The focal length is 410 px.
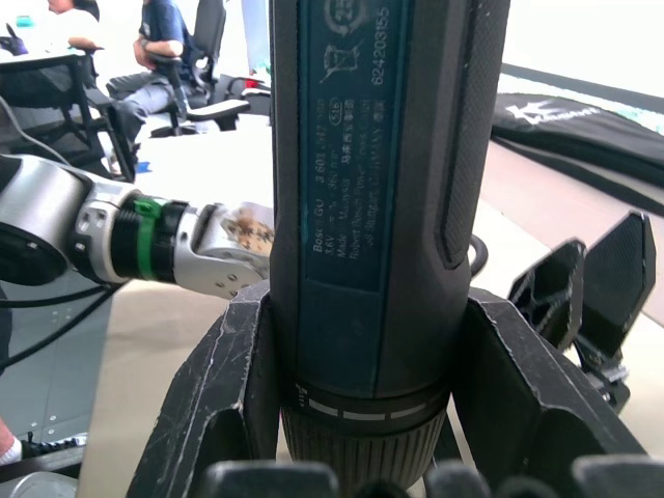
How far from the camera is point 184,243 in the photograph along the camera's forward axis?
0.243 m

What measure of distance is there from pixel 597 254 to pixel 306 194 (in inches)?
5.89

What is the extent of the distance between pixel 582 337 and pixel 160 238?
0.226 metres

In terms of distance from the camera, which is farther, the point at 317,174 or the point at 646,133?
the point at 646,133

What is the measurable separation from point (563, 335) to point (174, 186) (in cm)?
46.5

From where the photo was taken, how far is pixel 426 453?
0.087 metres

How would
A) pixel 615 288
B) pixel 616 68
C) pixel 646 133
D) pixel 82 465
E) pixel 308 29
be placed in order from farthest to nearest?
pixel 616 68 > pixel 646 133 > pixel 82 465 > pixel 615 288 > pixel 308 29

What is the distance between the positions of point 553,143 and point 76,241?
0.618 meters

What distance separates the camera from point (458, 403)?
8.4 cm

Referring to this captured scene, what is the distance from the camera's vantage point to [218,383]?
0.060 m

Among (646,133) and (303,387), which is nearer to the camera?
(303,387)

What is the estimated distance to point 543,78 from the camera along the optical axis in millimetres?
1005

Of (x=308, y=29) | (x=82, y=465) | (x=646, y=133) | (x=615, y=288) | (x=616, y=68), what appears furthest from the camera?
(x=616, y=68)

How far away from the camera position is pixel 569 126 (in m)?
0.627

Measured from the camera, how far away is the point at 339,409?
0.076m

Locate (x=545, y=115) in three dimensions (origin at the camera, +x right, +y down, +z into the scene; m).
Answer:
(0.354, -0.210, 0.687)

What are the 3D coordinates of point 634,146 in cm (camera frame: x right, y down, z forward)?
(40.3, -12.5, 54.8)

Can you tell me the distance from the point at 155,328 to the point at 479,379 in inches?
10.90

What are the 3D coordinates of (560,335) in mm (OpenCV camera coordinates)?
(83, 35, 150)

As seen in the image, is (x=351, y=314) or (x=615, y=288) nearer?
(x=351, y=314)

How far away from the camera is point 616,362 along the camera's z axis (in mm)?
168

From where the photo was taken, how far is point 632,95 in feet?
2.680
